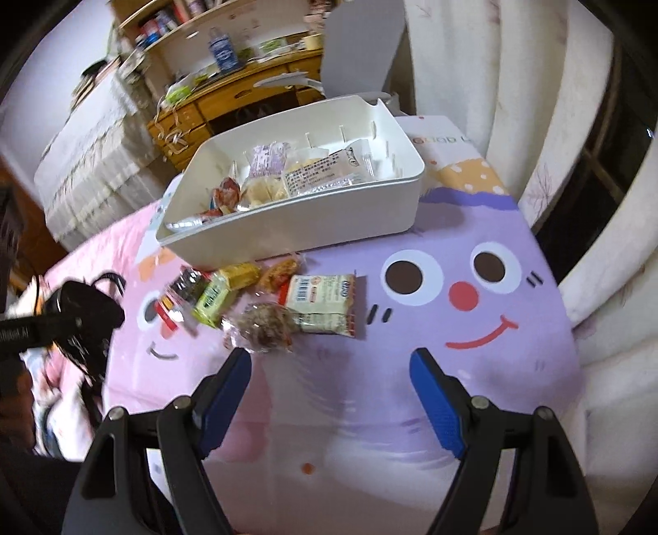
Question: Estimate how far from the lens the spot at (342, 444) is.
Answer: approx. 19.3 cm

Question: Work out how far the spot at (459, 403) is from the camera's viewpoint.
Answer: approx. 6.9 cm

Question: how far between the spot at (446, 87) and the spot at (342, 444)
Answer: approx. 65.4 cm

